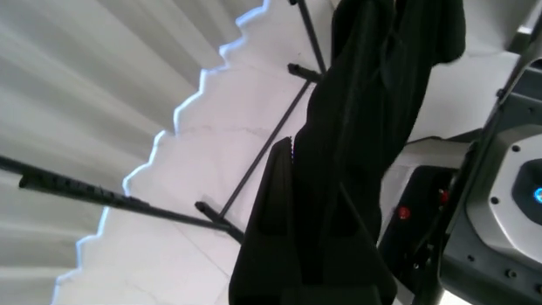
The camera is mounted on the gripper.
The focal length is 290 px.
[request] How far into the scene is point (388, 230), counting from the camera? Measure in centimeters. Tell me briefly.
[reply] The camera sees point (388, 230) at a depth of 70.6 cm.
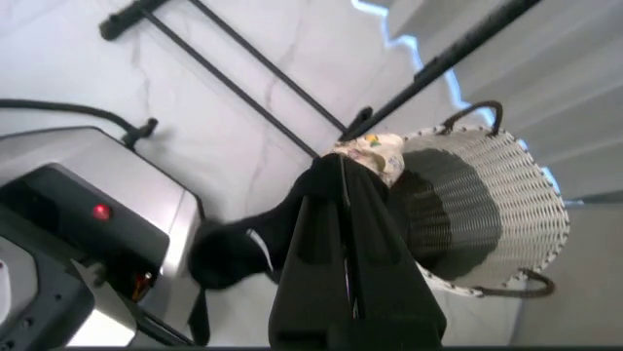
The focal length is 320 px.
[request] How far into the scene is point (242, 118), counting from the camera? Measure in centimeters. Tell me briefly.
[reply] The camera sees point (242, 118) at a depth of 95.6 cm.
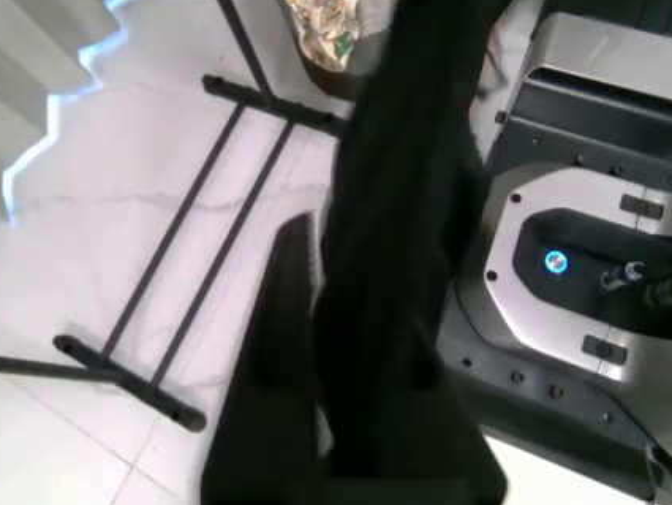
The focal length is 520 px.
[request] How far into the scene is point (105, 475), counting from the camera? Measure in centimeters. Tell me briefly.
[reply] The camera sees point (105, 475) at a depth of 100.8 cm.
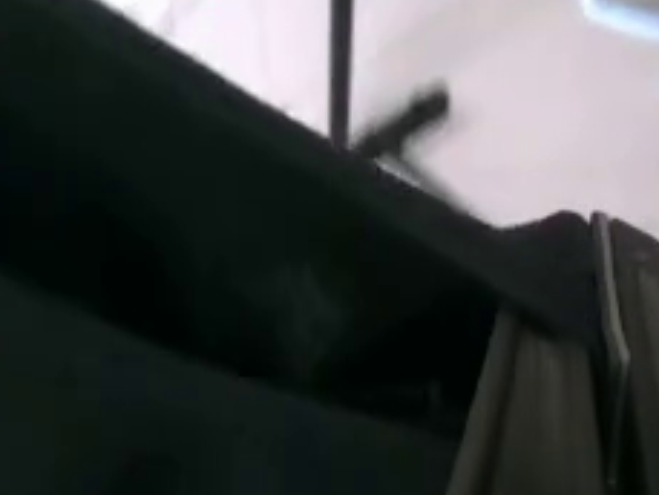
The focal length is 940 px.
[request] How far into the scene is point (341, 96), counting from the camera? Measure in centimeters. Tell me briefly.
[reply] The camera sees point (341, 96) at a depth of 111.5 cm.
